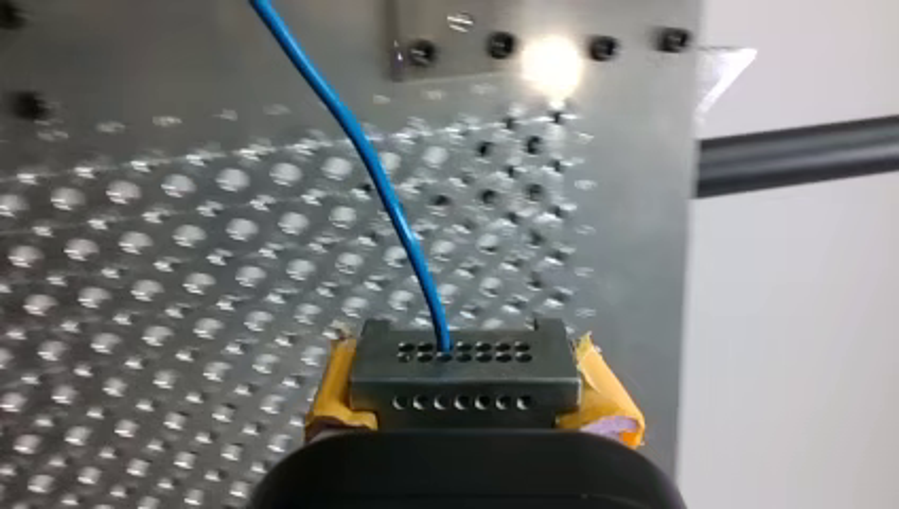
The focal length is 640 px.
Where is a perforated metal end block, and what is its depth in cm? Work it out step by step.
Position in the image: (503, 382)
Endpoints: (353, 374), (577, 374)
Apparent size = 577 - 353 = 224 px
Actual size ≈ 4.0 cm
Depth = focal length × actual size / apparent size = 640 × 4.0 / 224 = 11.4 cm
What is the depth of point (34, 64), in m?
0.22
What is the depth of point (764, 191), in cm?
32.4
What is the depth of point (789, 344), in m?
0.36
